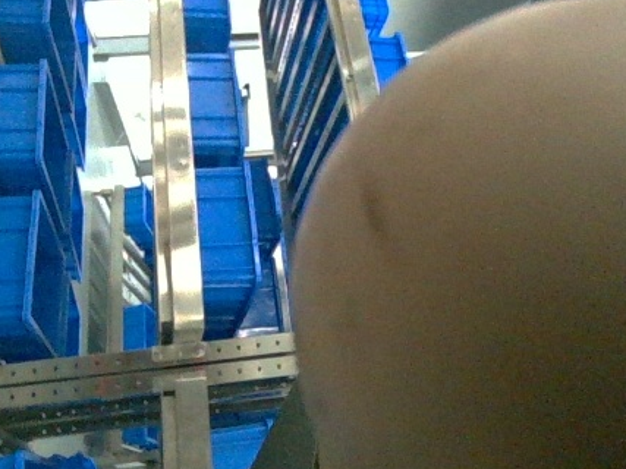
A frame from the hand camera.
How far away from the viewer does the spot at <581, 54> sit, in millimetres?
about 57 mm
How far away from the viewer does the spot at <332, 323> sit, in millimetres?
about 65 mm
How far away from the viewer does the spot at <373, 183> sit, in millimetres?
about 62 mm
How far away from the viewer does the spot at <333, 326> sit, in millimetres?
about 64 mm
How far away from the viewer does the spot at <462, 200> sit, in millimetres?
about 56 mm
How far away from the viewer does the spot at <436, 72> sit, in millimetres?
about 65 mm
